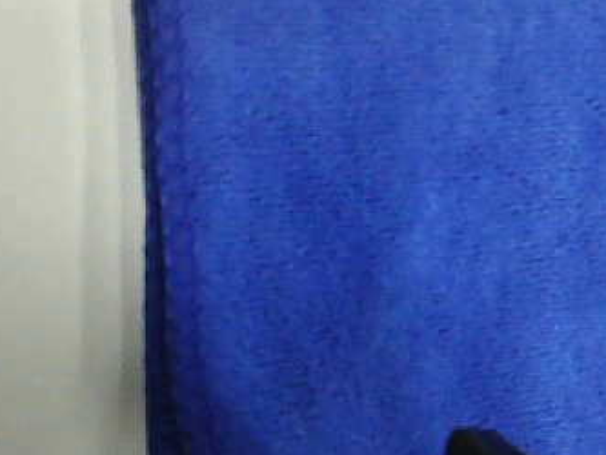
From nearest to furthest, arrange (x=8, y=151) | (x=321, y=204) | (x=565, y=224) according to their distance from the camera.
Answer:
(x=8, y=151) → (x=321, y=204) → (x=565, y=224)

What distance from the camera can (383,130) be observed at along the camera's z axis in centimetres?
15.0

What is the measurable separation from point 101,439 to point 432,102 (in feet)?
0.253

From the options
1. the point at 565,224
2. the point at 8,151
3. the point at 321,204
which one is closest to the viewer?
the point at 8,151

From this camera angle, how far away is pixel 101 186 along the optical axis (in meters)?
0.129

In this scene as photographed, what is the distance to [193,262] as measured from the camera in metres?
0.134

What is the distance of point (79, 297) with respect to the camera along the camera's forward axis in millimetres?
128

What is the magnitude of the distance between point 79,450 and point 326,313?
44 mm

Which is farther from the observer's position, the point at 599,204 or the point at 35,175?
the point at 599,204

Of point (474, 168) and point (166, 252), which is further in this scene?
point (474, 168)

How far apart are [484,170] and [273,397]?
0.055 meters

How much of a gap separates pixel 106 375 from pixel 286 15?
0.203 feet

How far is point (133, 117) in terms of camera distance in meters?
0.132

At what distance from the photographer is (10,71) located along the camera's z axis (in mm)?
123

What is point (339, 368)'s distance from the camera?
0.479ft

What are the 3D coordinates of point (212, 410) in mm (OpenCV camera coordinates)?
(-14, 28, 135)

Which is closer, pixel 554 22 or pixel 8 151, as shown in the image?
pixel 8 151

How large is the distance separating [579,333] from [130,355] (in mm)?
85

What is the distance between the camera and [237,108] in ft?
0.450

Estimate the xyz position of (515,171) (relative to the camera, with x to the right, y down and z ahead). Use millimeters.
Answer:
(37, -10, 163)

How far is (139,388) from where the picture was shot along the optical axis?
13.3 centimetres

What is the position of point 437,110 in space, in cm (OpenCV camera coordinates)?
(2.2, -2.0, 15.5)

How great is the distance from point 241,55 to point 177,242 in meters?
0.030
